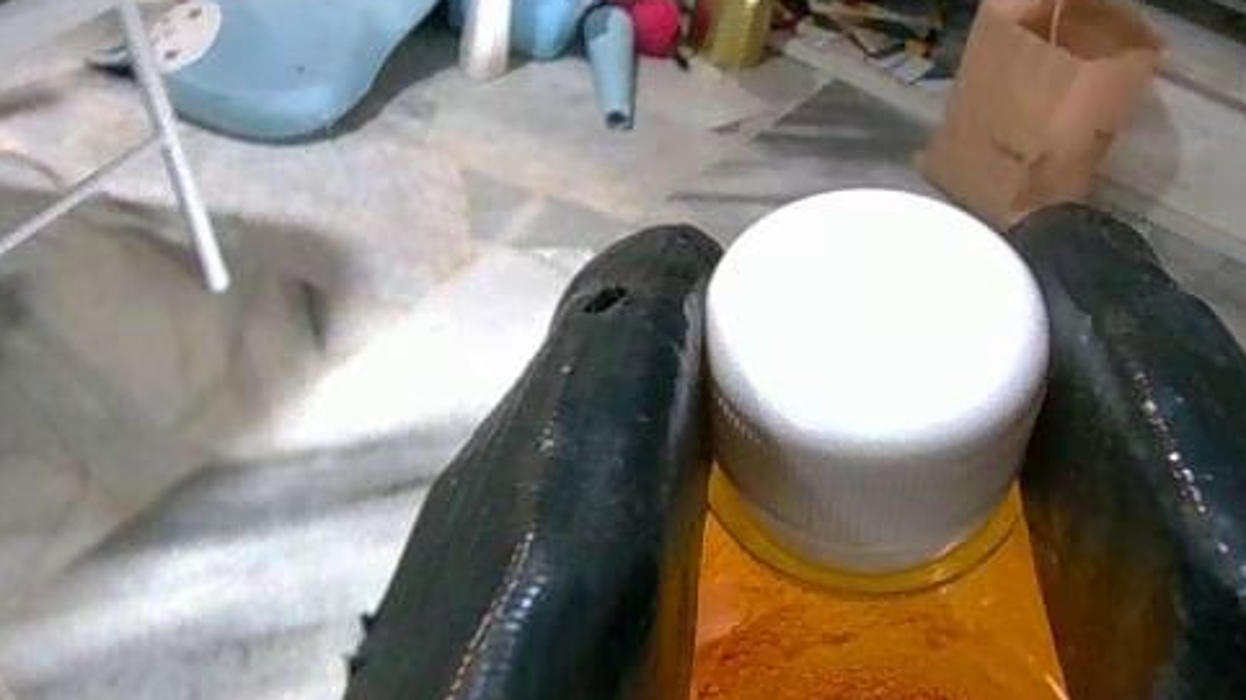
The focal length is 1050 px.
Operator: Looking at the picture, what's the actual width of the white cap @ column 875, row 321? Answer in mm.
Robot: Approx. 24 millimeters
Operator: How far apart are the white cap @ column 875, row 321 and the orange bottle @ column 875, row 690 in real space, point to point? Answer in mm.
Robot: Approx. 38 millimeters
